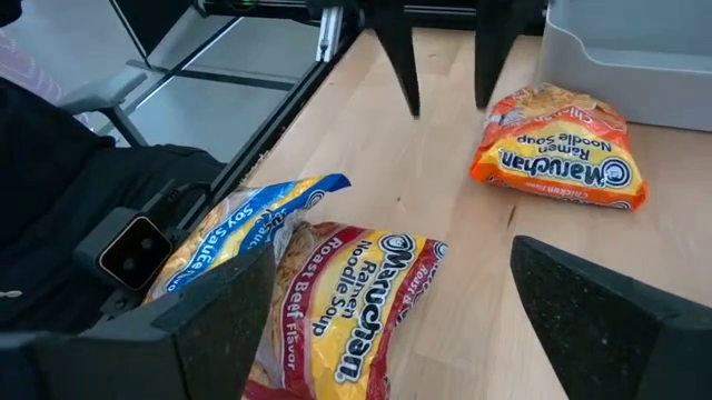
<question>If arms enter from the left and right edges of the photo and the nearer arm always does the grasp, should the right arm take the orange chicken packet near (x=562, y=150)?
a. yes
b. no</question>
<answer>a. yes</answer>
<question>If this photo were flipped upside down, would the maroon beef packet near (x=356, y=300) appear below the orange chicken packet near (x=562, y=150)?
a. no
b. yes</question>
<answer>a. no</answer>
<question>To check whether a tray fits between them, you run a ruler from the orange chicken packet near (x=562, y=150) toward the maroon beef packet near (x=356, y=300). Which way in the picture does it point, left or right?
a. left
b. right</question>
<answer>a. left</answer>
